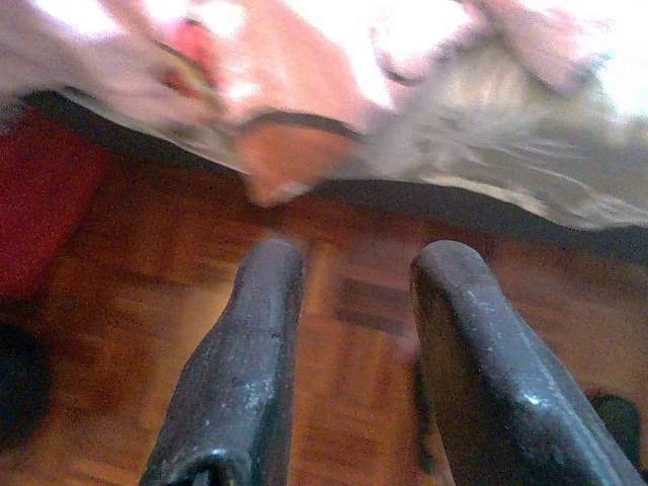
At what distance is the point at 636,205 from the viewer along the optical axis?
347mm

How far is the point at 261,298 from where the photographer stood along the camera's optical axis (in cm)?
7.3

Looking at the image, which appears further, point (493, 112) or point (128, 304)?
point (128, 304)

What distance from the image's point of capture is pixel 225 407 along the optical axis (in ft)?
0.18

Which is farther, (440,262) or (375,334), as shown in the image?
(375,334)

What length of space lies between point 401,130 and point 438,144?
0.04 meters

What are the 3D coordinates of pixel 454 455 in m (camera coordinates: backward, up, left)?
(-0.073, -0.038, -0.023)

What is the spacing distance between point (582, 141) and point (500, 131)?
59mm

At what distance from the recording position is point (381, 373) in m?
0.64

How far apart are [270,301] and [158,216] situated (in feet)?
2.51

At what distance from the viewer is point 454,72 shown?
27.4 cm

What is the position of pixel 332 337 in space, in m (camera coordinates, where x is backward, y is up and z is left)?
(-0.660, -0.153, -0.013)

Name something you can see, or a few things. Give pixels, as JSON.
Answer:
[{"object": "wooden floor", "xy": [354, 305]}]

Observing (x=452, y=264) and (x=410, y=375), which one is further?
(x=410, y=375)

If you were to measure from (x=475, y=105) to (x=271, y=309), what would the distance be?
274 millimetres

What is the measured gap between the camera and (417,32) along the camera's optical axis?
26.0 cm

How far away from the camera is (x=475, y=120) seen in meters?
0.30

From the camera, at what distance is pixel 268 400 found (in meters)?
0.06
